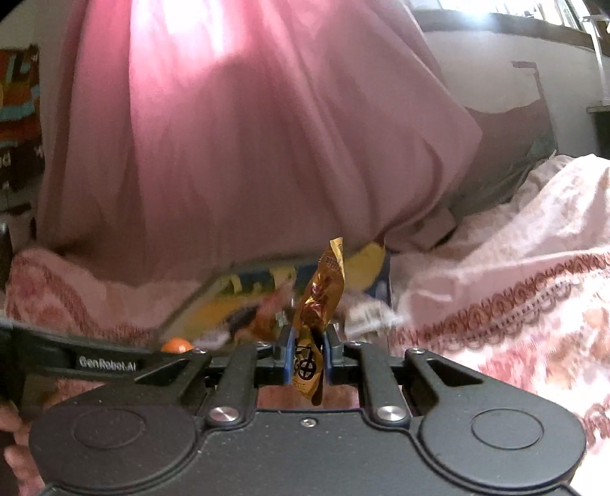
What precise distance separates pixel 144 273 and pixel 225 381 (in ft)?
2.997

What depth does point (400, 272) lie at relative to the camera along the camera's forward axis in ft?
1.515

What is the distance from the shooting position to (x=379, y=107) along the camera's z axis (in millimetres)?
471

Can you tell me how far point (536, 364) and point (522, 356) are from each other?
2.9 cm

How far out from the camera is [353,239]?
23.08 inches

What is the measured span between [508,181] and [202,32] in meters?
0.897

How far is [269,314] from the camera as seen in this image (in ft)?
1.186

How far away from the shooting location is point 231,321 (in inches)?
16.08

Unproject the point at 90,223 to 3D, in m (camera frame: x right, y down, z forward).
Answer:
(-0.786, -0.145, 0.797)

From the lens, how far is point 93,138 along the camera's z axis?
666 millimetres

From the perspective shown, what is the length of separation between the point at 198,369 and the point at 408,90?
56.6 centimetres

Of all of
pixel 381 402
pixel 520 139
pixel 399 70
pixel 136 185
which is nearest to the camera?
pixel 381 402

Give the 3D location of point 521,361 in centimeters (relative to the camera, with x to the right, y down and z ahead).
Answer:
(21.8, 10.0, 21.9)

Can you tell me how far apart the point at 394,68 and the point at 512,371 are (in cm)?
54.4

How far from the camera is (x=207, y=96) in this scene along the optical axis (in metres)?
0.631

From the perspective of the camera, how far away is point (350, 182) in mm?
539

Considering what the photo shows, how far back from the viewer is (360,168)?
20.87 inches

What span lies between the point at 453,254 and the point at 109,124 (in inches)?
40.48

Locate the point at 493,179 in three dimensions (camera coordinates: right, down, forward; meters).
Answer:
(0.463, -0.210, 0.584)

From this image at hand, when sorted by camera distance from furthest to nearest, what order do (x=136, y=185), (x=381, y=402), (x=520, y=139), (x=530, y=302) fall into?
1. (x=136, y=185)
2. (x=520, y=139)
3. (x=530, y=302)
4. (x=381, y=402)

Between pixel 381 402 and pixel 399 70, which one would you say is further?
pixel 399 70

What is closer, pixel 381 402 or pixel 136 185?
pixel 381 402
